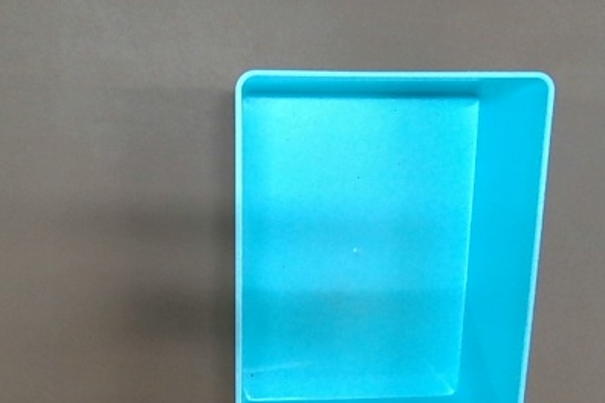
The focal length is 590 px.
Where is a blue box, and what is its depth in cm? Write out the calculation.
Pixel: (391, 188)
Edges: (236, 269), (534, 271)
Size in pixels = sqrt((534 - 236)^2 + (271 - 269)^2) = 298 px
Physical size: about 25.4 cm
Depth = focal length * physical size / size in pixels = 590 * 25.4 / 298 = 50.3 cm
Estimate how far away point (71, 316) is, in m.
0.56
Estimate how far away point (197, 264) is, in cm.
55.5
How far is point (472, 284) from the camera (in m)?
0.56
